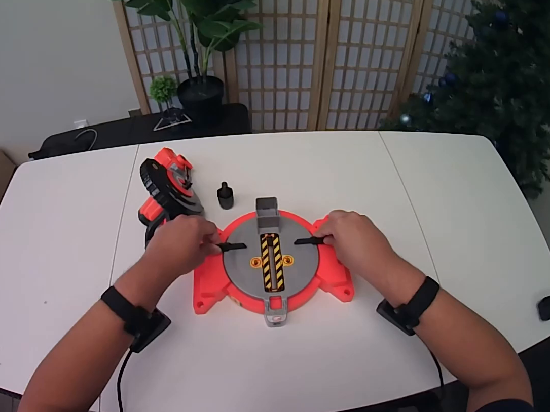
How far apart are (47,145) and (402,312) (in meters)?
1.476

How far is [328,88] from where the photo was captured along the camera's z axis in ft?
4.221

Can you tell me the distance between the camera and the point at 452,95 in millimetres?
901

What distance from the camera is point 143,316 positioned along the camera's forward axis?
0.340 m

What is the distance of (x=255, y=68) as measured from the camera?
120.0 cm

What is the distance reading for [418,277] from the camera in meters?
0.369

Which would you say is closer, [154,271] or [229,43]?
[154,271]

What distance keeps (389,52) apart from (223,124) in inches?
31.65

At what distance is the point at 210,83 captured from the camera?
1085 millimetres

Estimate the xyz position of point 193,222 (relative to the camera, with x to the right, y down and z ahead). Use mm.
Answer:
(-112, 23, 416)

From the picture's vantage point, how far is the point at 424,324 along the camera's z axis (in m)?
0.345

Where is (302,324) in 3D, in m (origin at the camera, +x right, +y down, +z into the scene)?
(0.046, 0.187, 0.465)

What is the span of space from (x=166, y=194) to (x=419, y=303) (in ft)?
1.338

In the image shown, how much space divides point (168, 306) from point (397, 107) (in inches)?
52.38

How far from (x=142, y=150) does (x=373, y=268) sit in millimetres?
578

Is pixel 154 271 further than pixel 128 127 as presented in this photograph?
No

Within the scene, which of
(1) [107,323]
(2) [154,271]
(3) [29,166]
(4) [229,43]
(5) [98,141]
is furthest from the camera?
(5) [98,141]

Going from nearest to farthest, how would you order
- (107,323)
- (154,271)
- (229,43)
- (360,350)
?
(107,323), (154,271), (360,350), (229,43)

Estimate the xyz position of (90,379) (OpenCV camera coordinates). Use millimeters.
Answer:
(-202, 194, 261)

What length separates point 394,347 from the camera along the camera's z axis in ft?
1.488

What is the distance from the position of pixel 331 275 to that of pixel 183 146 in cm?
43.5

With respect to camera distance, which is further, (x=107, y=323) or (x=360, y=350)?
(x=360, y=350)

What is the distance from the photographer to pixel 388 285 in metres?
0.368
